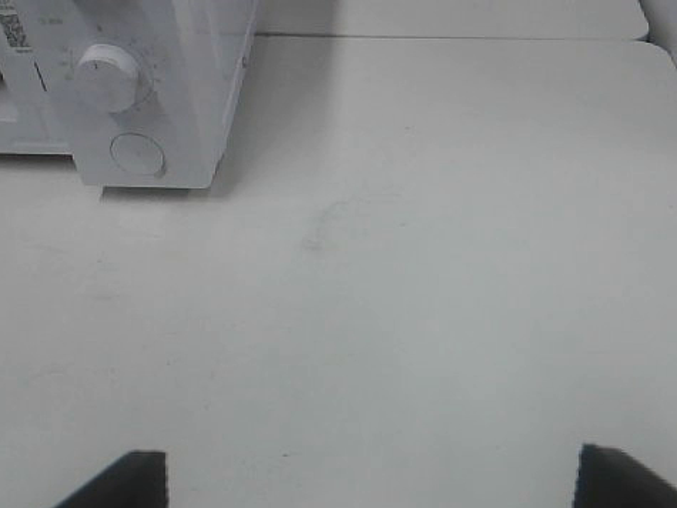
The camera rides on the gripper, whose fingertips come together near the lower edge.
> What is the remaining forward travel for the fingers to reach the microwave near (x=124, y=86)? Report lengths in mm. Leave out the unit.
357
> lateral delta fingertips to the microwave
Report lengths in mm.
left by 141
